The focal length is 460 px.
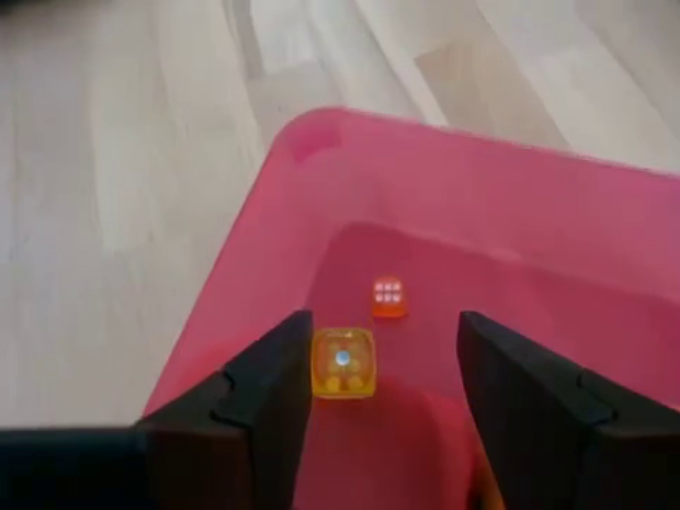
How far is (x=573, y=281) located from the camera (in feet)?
0.627

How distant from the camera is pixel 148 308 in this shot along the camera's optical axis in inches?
8.66

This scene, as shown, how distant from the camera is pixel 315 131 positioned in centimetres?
24.6

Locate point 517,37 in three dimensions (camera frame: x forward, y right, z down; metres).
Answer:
(0.253, 0.099, -0.121)

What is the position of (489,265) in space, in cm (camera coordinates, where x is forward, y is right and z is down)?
(20.0, 6.6, 0.5)

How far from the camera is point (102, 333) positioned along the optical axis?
0.716 ft

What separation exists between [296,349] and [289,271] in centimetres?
12.9

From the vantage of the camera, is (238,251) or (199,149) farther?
(199,149)

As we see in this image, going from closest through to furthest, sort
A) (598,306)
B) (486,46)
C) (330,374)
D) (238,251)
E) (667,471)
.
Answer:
(667,471) → (330,374) → (598,306) → (238,251) → (486,46)

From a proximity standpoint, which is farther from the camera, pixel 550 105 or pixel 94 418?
pixel 550 105

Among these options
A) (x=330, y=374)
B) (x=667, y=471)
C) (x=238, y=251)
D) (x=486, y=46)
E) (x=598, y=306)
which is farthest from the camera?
(x=486, y=46)

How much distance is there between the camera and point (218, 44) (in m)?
0.285

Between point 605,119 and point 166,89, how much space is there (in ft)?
0.798

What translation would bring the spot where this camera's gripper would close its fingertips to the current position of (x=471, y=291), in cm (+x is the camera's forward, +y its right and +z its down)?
(8.7, 4.4, -0.3)

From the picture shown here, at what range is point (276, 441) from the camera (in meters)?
0.074

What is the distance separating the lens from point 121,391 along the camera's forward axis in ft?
0.673

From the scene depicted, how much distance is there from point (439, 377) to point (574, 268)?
0.075m

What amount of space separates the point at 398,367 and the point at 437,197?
0.082 m

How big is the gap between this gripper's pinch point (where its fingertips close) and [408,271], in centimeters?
9.6

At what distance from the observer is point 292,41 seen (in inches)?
10.88

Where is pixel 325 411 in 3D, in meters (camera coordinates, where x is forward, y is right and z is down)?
(0.183, -0.006, 0.062)

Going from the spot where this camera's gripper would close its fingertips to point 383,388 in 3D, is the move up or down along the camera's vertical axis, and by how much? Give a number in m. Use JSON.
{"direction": "down", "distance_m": 0.035}

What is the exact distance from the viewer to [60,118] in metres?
0.279

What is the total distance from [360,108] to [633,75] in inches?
5.57

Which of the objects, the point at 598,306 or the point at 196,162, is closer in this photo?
the point at 598,306

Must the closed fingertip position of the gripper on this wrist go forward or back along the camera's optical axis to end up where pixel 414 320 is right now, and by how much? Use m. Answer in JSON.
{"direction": "forward", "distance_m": 0.084}

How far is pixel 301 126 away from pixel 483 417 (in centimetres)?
19.5
